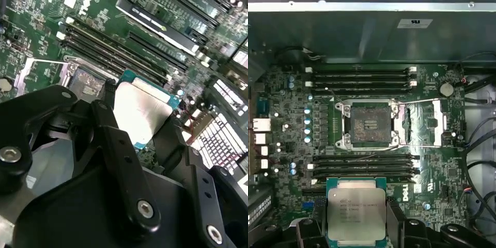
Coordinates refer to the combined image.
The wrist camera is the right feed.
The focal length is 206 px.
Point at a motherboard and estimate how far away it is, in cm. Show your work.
Position in the image: (283, 129)
Endpoints: (267, 147), (463, 147)
Apparent size = 463 - 267 = 196 px
Real size ≈ 28.4 cm
Distance = focal length · real size / apparent size = 206 · 28.4 / 196 = 29.8 cm
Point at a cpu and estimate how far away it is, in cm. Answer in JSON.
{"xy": [355, 217], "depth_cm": 14.9}
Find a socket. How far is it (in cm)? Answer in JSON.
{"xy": [367, 126], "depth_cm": 30.0}
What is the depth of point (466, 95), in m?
0.322
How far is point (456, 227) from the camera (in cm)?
10.5
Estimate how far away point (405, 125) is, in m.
0.302
